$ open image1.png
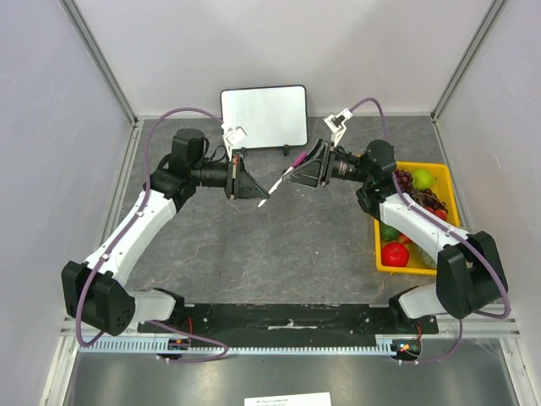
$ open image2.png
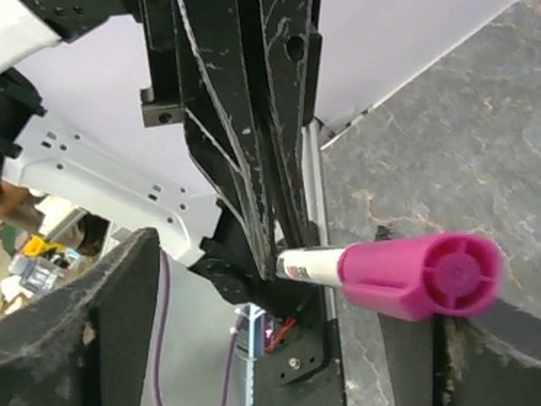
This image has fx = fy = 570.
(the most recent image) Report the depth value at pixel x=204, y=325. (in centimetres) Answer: 75.9
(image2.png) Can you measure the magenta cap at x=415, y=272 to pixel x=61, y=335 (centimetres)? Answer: 5.5
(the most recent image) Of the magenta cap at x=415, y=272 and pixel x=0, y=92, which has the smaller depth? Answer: magenta cap at x=415, y=272
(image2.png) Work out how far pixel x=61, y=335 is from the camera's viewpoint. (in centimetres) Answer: 8.3
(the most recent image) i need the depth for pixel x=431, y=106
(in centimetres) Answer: 66.2
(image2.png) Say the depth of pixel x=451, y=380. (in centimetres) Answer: 8.6
